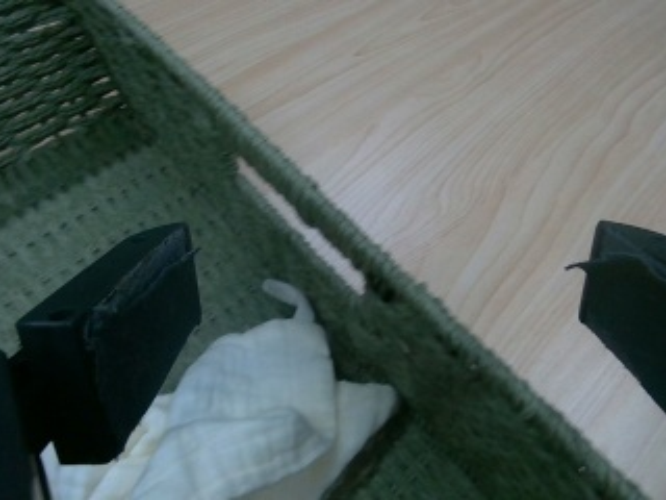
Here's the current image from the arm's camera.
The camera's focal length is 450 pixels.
Distance, the point at (x=402, y=73) to the point at (x=69, y=76)? Answer in cm. A rough figure will do. Number only.
22
Distance, the point at (x=1, y=411) to the point at (x=146, y=207)? Answer in cm. A rough figure will do. Number only.
24
Distance, the point at (x=367, y=23) to the point at (x=392, y=430)? Answer in cm. A rough figure will do. Number only.
32
Depth to the point at (x=69, y=76), please. Answer in cm. A rough figure will do. Number only.
28
